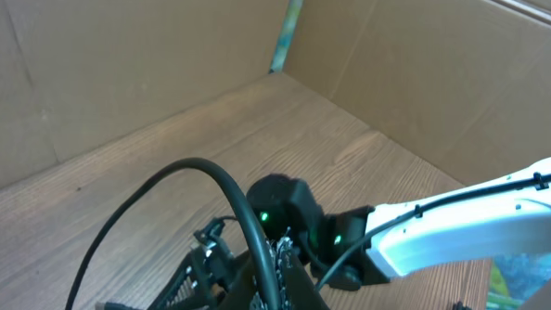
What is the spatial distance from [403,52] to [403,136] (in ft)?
0.836

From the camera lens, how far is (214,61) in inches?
30.95

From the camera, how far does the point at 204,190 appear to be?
631 millimetres

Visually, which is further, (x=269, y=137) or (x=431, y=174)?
(x=431, y=174)

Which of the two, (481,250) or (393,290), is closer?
(481,250)

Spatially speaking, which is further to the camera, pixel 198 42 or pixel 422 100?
pixel 422 100

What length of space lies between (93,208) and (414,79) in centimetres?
83.7

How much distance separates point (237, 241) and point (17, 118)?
0.420m

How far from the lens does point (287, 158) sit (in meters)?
0.766

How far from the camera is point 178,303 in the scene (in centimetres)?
31.4

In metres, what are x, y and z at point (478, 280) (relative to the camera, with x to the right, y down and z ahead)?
(0.439, 0.272, 0.645)

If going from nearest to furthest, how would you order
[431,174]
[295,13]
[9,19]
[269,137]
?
[9,19] → [269,137] → [431,174] → [295,13]

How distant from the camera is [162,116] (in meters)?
0.748

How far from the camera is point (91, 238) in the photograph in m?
0.503

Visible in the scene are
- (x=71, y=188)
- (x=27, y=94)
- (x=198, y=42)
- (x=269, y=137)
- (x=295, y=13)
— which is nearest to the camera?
(x=27, y=94)

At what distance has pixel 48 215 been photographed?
511mm

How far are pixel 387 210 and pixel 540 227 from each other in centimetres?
12.6

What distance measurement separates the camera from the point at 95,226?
0.519 metres

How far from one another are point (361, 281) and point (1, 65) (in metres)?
0.561

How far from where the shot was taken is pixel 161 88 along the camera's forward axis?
2.277 ft

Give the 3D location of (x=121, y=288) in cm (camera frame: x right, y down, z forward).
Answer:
(-23.6, 20.4, 46.2)

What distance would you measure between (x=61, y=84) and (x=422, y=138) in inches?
35.31

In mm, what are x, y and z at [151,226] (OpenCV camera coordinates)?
(-223, 130, 544)
